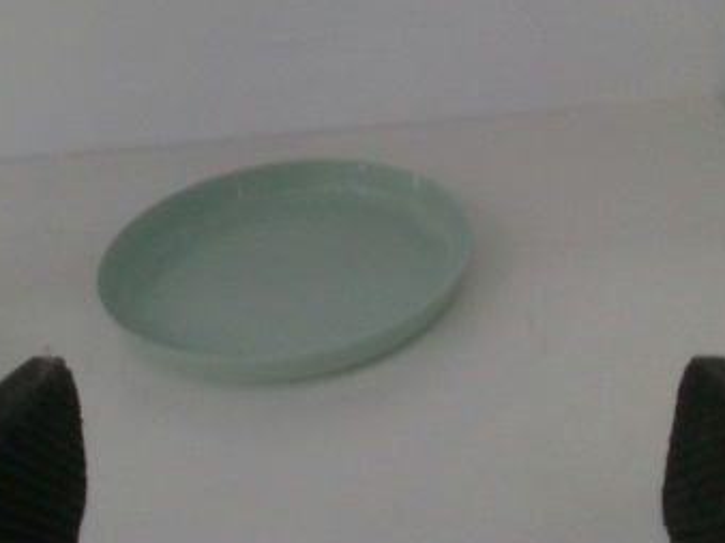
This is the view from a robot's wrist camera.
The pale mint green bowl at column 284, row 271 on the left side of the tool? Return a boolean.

true

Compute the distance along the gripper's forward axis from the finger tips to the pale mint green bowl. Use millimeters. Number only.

339

